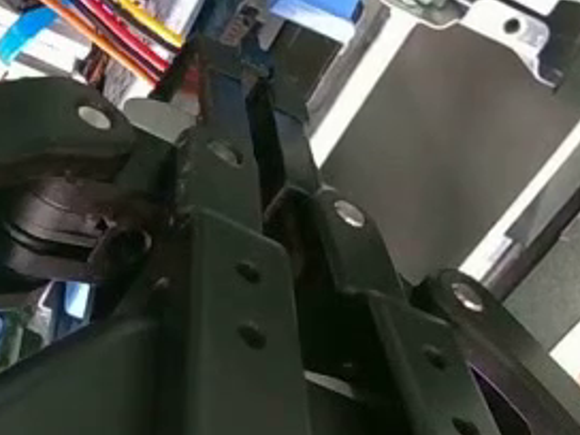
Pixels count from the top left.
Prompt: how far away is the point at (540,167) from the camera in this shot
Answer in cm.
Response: Looks like 18.1 cm.

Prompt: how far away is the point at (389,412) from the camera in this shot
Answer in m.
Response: Looks like 0.091 m.

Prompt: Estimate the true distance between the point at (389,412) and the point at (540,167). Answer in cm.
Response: Looks like 10.4 cm.

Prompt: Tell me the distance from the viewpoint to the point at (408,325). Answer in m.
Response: Close to 0.101 m.

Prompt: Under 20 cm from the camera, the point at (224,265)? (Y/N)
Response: Y

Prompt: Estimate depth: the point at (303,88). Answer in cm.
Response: Maybe 17.5 cm.

